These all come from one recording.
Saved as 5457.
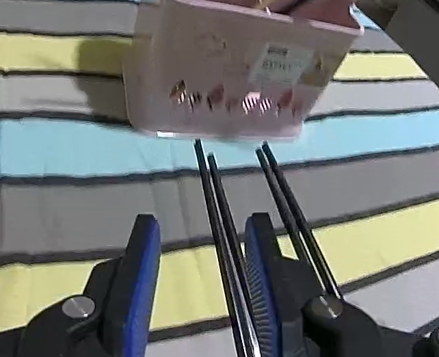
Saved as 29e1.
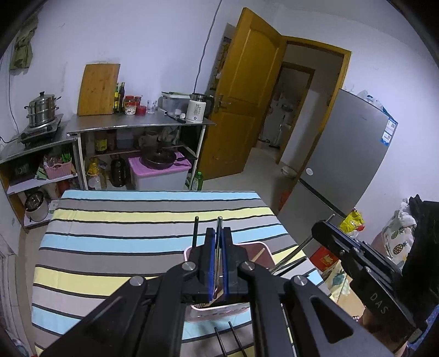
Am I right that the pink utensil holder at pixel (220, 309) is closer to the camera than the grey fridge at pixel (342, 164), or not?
Yes
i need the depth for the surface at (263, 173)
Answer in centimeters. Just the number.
256.7
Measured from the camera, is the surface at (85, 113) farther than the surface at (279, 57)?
No
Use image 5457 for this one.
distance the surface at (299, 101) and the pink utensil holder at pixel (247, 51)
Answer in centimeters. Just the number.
7.2
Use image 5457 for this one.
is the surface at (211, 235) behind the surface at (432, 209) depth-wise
No
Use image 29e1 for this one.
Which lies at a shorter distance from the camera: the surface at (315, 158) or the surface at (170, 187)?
surface at (315, 158)
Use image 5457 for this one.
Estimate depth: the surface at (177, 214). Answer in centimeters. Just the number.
26.2
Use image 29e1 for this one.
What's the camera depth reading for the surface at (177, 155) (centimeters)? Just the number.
153.9
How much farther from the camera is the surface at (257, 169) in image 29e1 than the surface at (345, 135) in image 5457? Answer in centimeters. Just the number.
226.7
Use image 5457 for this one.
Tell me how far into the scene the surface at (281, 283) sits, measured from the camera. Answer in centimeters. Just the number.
9.2
